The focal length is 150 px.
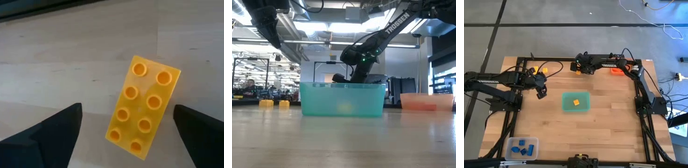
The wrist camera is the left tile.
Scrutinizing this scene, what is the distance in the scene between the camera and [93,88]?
136mm

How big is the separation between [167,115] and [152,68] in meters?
0.040

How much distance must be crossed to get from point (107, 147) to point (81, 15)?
0.120 meters

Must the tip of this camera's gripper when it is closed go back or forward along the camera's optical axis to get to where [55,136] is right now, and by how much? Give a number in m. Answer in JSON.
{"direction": "back", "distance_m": 0.040}

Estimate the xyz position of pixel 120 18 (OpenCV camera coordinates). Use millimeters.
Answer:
(7, -54, 123)

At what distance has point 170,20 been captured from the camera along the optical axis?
10.8 cm

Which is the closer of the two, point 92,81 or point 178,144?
point 178,144

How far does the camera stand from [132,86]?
9.9 centimetres

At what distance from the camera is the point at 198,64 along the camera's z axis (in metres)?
0.102

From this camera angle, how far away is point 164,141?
113 millimetres

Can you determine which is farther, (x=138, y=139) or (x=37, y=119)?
(x=37, y=119)

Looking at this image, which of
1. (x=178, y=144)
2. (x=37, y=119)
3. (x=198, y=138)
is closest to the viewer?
(x=198, y=138)

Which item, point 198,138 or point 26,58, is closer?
point 198,138

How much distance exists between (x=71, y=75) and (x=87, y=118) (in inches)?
1.71

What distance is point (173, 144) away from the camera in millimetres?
110

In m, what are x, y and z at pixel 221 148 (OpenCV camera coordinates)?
(0.049, 0.029, 0.067)

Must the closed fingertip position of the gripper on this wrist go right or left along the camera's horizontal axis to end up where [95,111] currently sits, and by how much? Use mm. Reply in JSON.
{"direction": "left", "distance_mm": 26}

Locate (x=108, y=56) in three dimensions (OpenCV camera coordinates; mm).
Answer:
(-3, -23, 129)

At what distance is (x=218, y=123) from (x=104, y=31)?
10.4 cm

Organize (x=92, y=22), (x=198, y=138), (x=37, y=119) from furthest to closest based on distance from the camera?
(x=37, y=119), (x=92, y=22), (x=198, y=138)

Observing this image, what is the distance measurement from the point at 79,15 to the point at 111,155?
0.128m

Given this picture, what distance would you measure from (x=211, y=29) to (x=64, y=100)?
5.30 inches

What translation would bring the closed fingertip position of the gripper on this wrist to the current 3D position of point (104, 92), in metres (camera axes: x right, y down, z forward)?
(-0.018, -0.011, 0.023)

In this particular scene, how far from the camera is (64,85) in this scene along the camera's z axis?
14.9cm

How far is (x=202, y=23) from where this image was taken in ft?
0.328

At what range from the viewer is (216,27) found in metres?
0.097

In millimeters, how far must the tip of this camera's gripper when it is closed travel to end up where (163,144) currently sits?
39
